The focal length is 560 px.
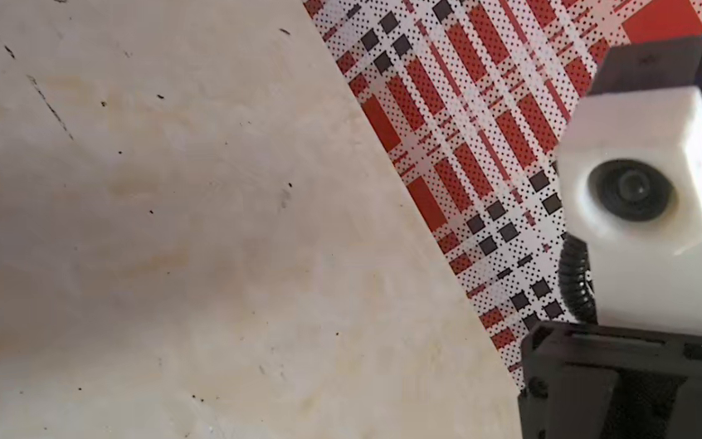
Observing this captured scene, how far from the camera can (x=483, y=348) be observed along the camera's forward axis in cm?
62.3

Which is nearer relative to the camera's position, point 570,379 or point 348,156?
point 570,379

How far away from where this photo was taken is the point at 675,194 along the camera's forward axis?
11.3 centimetres

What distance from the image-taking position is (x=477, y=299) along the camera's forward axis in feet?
2.376

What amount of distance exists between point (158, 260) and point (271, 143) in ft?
0.568

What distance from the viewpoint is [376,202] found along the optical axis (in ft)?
2.021

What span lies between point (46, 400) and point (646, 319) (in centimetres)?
29.3

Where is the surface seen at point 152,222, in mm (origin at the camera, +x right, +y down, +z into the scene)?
(-120, 4, 420)

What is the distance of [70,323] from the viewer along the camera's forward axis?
35.2 centimetres

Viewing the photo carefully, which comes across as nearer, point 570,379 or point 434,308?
point 570,379

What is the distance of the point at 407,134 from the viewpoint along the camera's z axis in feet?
2.441

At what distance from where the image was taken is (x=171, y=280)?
0.406m

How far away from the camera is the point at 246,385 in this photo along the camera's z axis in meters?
0.399

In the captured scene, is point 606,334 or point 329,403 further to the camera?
point 329,403

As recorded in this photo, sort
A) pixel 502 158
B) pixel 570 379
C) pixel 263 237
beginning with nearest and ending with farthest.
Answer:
pixel 570 379 → pixel 263 237 → pixel 502 158

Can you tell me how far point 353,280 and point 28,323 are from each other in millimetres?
245

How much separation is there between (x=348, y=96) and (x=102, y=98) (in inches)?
11.46

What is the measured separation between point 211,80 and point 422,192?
0.304m

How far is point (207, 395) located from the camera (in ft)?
1.241

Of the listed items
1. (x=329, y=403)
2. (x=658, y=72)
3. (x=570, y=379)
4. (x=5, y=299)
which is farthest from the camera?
(x=329, y=403)

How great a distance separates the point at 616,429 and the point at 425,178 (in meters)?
0.609

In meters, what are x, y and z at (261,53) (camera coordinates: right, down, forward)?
(-0.076, -0.149, 0.607)

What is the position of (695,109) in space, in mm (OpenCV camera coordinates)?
(74, -23, 107)
